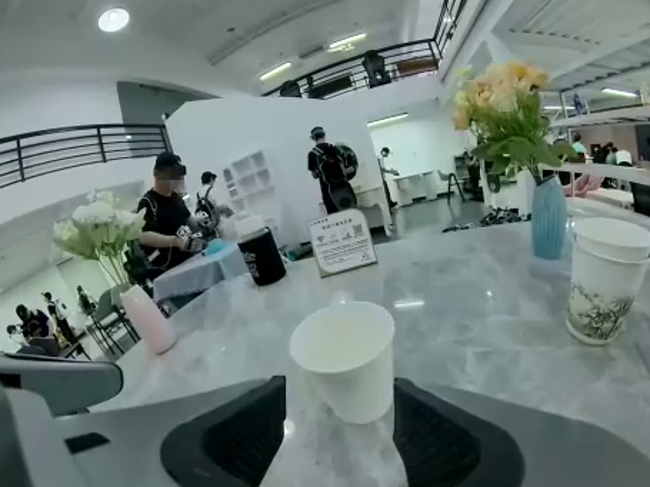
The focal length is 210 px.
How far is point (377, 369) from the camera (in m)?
0.119
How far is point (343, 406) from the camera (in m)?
0.134
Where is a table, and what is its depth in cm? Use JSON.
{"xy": [472, 323], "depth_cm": 20.6}
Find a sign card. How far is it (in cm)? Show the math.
Position in the image: (345, 242)
Opposite edges: (314, 248), (369, 233)
Apparent size = sqrt((369 - 314)^2 + (248 - 233)^2) = 57 px
Physical size: about 11.5 cm
Distance = focal length * physical size / apparent size = 210 * 11.5 / 57 = 42.4 cm
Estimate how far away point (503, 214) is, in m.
2.204
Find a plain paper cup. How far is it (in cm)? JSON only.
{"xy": [340, 362], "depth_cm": 11.9}
